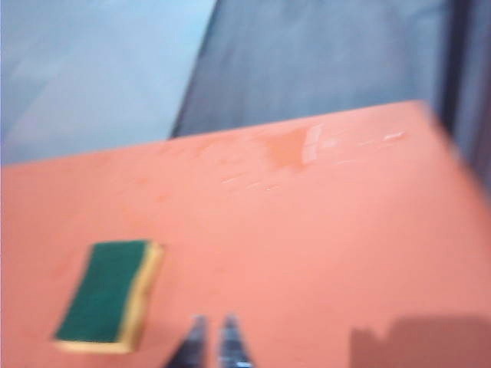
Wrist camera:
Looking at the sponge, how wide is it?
approx. 7.0 centimeters

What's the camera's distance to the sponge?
approx. 31.6 centimeters

